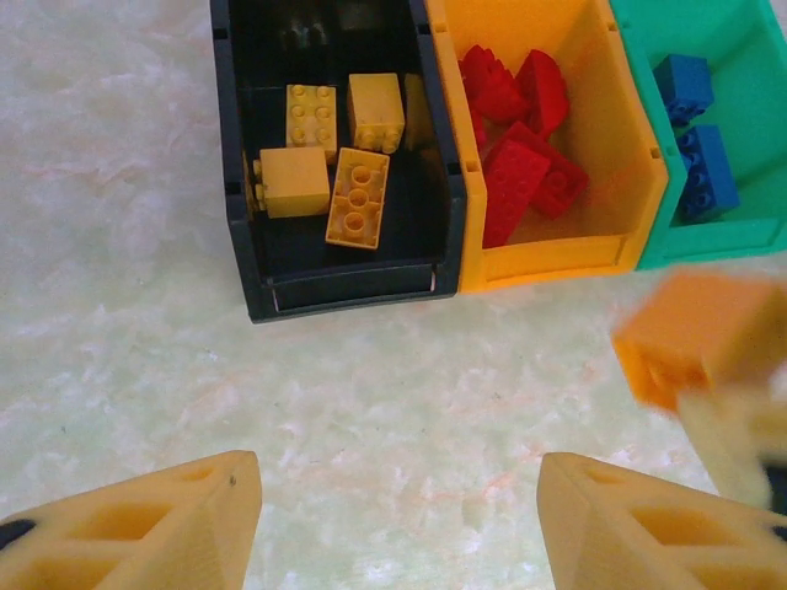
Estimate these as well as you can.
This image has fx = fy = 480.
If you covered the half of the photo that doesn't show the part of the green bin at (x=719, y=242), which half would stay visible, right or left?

right

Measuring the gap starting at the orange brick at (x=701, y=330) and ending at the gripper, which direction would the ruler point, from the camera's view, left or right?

left

